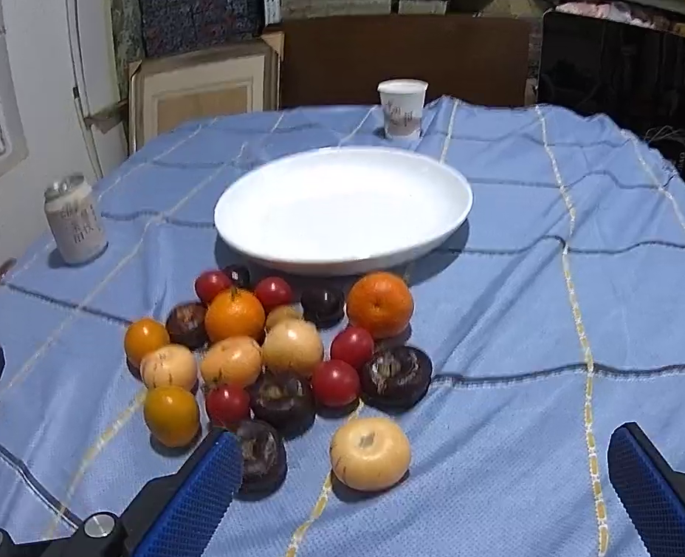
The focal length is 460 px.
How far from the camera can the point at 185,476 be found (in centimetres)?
8.6

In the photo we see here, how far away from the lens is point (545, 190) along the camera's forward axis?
1.653 ft

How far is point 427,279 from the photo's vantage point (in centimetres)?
38.5

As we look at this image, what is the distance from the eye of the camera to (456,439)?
9.82 inches

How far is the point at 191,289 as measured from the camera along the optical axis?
0.406 meters

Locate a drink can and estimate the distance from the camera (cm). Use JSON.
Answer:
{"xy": [75, 230], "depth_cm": 45.0}

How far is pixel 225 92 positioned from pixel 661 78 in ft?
4.836

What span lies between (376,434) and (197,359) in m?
0.166

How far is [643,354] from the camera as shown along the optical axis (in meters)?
0.275

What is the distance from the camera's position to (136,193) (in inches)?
23.56

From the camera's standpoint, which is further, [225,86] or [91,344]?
[225,86]

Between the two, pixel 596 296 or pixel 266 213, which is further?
pixel 266 213

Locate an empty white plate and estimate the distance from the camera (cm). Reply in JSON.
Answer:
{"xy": [345, 207], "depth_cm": 49.0}

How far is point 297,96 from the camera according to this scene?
59.38 inches

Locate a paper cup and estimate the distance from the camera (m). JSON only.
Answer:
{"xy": [401, 108], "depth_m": 0.636}

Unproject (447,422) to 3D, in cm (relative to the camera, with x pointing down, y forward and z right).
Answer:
(8.8, 26.3, 6.3)

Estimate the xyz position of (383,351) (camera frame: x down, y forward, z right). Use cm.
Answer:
(5.2, 32.1, 2.9)

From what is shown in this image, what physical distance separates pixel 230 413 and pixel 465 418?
144mm

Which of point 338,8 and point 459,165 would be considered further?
point 338,8

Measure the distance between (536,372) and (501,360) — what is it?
0.086ft
